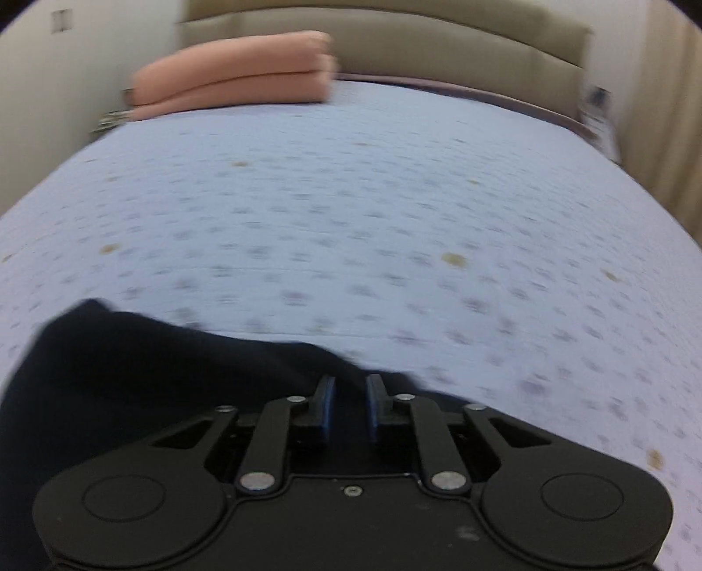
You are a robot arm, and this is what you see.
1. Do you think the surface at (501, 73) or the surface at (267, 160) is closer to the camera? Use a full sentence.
Checking the surface at (501, 73) against the surface at (267, 160), the one with less depth is the surface at (267, 160).
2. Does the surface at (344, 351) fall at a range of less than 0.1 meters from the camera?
no
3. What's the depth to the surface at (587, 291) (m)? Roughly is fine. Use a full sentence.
Measured from the camera, the surface at (587, 291) is 0.31 meters away.
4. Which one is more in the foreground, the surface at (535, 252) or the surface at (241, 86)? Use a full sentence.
Of the surface at (535, 252) and the surface at (241, 86), the camera is closer to the surface at (535, 252).
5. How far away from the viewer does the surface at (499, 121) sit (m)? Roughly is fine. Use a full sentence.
Measured from the camera, the surface at (499, 121) is 0.88 meters away.
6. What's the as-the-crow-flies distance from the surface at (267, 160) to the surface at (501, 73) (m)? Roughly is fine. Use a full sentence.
The actual distance between the surface at (267, 160) and the surface at (501, 73) is close to 1.39 meters.
